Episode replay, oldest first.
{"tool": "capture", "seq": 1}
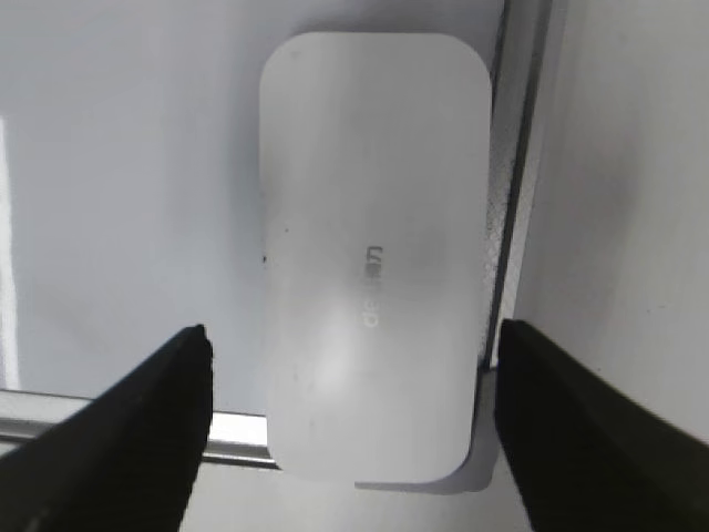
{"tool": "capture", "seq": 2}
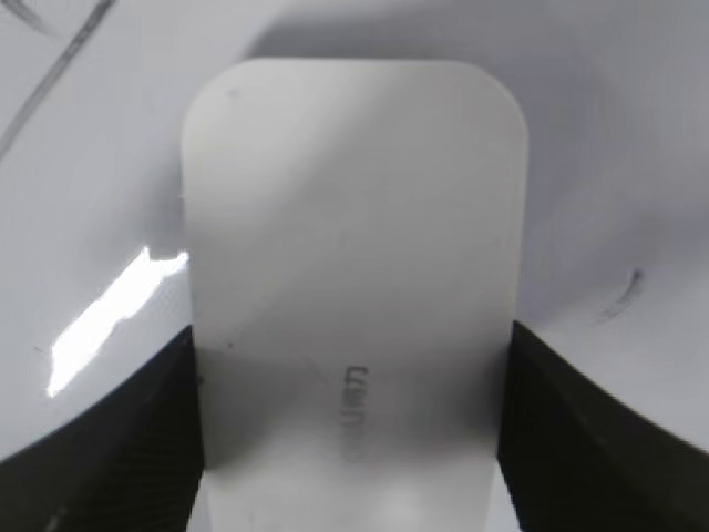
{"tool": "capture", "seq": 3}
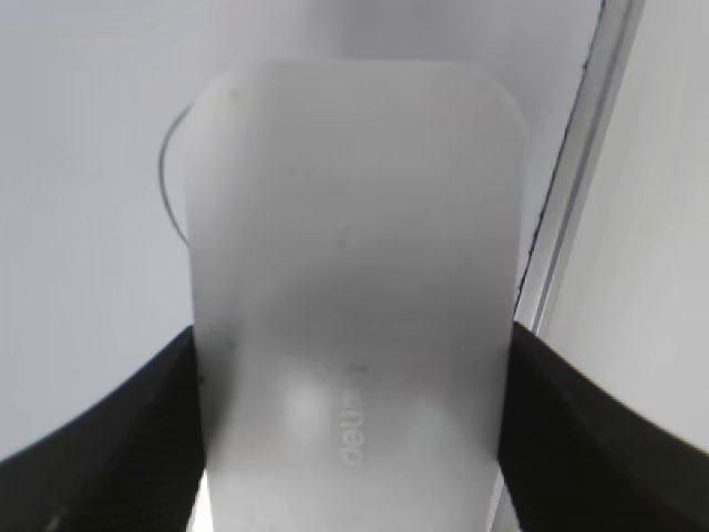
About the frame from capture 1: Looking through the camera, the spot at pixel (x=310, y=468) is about 15.1 centimetres away.
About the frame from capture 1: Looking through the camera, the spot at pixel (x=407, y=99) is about 13.6 centimetres away.
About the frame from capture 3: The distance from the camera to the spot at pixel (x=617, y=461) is 6.9 centimetres.
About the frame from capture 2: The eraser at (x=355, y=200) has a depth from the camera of 10.0 centimetres.
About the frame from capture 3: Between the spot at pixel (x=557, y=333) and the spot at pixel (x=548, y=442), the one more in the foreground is the spot at pixel (x=548, y=442).
